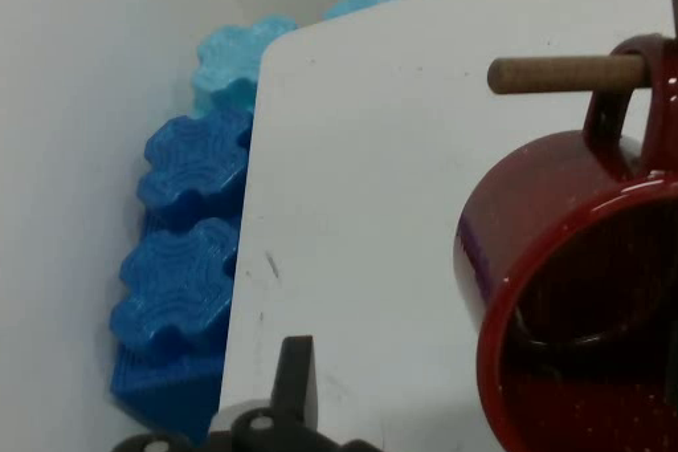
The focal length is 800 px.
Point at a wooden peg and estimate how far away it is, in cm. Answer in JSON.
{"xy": [558, 72], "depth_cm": 21.6}
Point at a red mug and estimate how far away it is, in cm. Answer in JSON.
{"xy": [597, 312], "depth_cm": 29.4}
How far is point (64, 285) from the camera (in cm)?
67.5
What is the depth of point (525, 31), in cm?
67.1
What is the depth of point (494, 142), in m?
0.61
